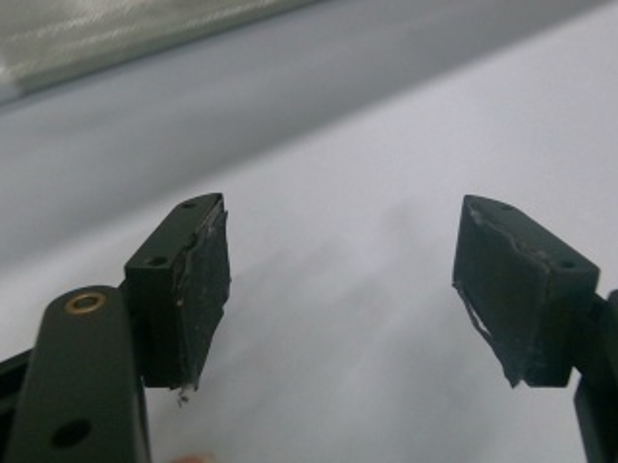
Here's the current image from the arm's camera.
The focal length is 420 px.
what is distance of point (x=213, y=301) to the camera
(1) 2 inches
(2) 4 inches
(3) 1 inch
2

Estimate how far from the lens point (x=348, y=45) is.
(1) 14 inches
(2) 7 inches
2

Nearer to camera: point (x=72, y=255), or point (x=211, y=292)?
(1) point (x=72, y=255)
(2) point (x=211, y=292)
2

